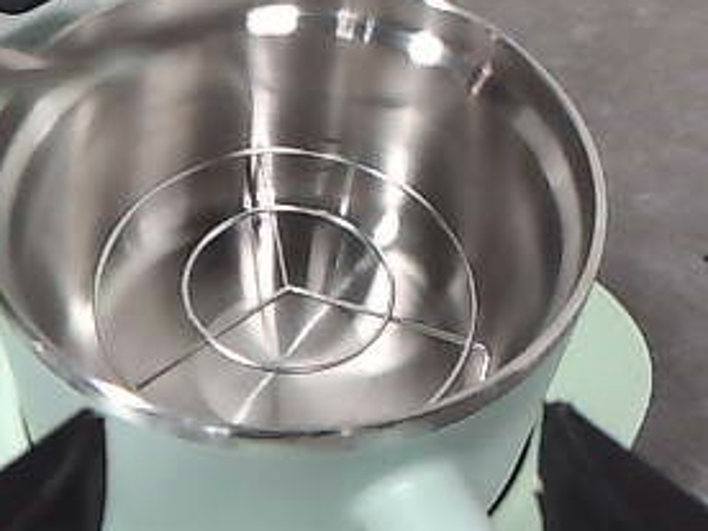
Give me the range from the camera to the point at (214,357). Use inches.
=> 13.3 inches
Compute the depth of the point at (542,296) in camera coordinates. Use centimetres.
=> 29.3 centimetres
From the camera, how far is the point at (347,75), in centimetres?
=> 34.1 centimetres
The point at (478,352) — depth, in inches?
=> 12.7 inches
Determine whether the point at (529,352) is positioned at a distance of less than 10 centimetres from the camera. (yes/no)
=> No
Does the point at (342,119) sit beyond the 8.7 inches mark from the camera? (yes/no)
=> Yes
